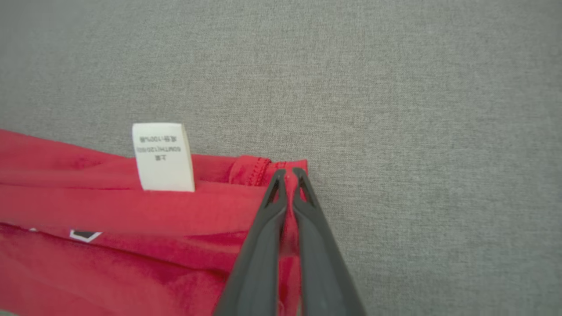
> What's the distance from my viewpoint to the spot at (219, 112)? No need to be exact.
Close to 0.16m.
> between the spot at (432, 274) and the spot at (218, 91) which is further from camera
The farther one is the spot at (218, 91).
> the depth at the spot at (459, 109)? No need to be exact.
The depth is 0.14m.
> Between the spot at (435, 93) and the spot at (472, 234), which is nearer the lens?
The spot at (472, 234) is the nearer one.
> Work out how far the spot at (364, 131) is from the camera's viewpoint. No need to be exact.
It's roughly 0.14m from the lens.
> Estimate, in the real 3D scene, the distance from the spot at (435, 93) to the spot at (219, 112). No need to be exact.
Around 0.15m, point to point.
